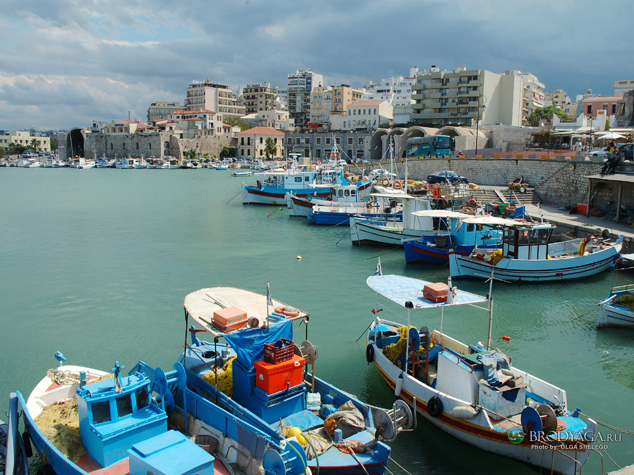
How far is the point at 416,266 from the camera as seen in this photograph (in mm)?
21156

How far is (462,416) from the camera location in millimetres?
8258

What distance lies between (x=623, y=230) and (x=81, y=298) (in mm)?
23005

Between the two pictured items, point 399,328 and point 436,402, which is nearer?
point 436,402

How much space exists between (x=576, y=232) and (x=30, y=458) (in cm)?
2269

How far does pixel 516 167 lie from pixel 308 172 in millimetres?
16254

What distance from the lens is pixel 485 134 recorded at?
57.4 metres

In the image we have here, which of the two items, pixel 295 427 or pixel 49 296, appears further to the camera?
pixel 49 296

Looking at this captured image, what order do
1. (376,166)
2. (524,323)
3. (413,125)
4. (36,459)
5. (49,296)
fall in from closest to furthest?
(36,459) → (524,323) → (49,296) → (376,166) → (413,125)

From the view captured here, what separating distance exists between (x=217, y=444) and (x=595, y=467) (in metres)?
6.18

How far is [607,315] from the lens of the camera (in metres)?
13.8

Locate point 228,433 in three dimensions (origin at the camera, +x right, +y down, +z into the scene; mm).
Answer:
(-1321, 2944, 7352)

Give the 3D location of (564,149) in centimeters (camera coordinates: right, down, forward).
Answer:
(2010, -715, 3978)

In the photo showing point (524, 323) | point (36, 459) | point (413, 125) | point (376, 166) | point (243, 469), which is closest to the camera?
point (243, 469)

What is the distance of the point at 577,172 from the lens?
97.0 feet

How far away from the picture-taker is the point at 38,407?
829 centimetres

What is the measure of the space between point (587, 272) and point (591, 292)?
4.43 ft

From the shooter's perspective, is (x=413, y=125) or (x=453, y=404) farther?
(x=413, y=125)

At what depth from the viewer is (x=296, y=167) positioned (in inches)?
1759

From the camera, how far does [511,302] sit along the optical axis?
1656 cm

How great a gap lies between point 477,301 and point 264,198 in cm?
3405

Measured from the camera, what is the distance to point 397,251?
80.2 feet

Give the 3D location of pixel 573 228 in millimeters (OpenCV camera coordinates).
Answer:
(12037, -422, 23078)
